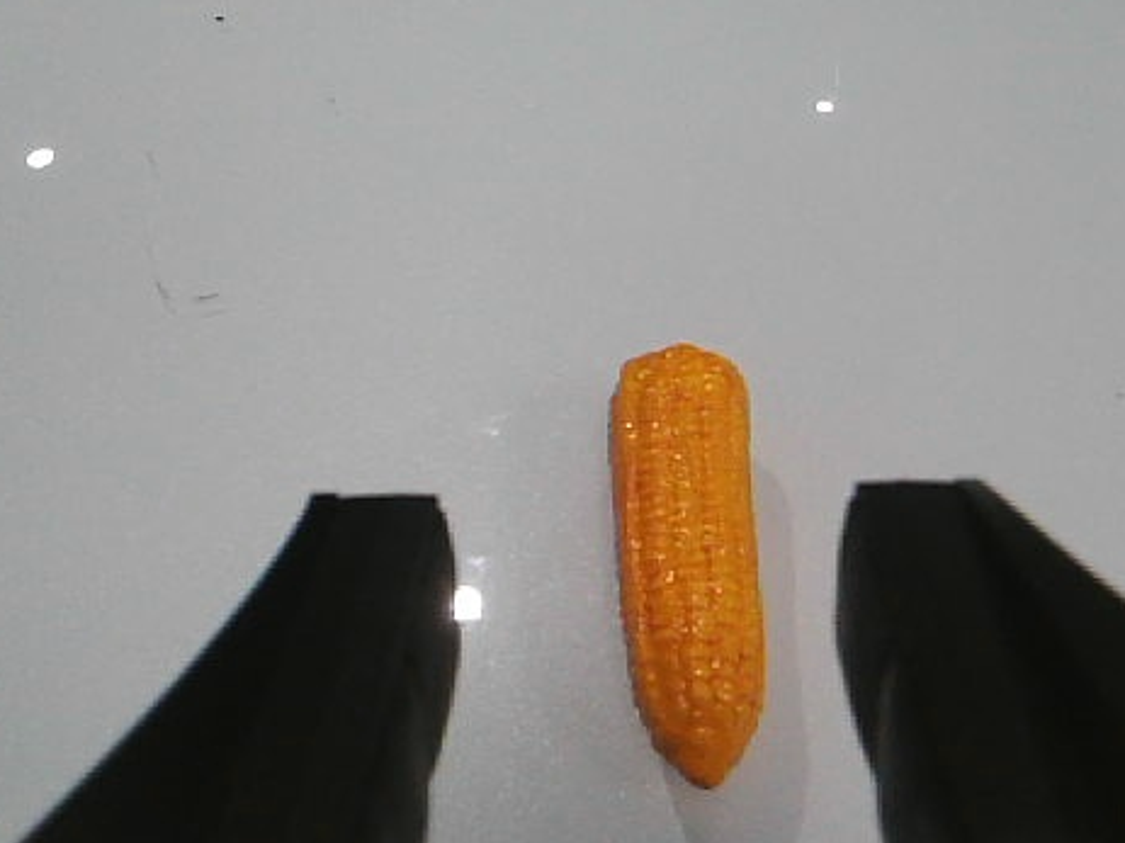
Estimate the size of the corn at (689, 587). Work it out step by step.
Actual size ≈ 13.3 cm
Opposite edges: (673, 346), (703, 784)
Apparent size = √((703 − 673)² + (784 − 346)²) = 439 px
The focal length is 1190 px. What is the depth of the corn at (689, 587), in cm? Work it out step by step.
Depth = focal length × actual size / apparent size = 1190 × 13.3 / 439 = 36.1 cm
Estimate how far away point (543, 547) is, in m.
0.393
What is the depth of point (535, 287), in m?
0.482
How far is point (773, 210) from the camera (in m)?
0.504
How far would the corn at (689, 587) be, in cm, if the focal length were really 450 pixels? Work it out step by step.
Depth = focal length × actual size / apparent size = 450 × 13.3 / 439 = 13.6 cm
